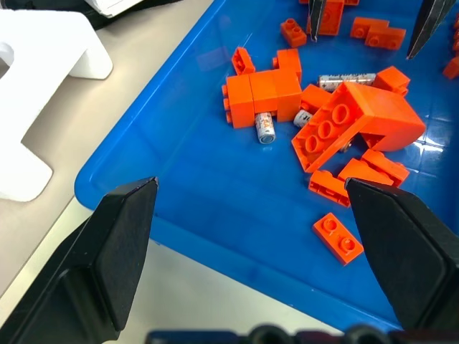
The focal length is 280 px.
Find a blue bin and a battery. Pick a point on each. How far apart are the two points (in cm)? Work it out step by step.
Blue bin: at (237, 209), depth ≈ 19.6 cm
Battery: at (263, 120), depth ≈ 21.5 cm
Difference in the image plane ≈ 6.9 cm
Depth difference = 21.5 − 19.6 = 1.9 cm
Straight-line distance = √(difference in the image plane² + depth difference²) = √(6.9² + 1.9²) = 7.2 cm
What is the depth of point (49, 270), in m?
0.06
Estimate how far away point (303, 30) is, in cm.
27.6
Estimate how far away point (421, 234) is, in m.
0.06
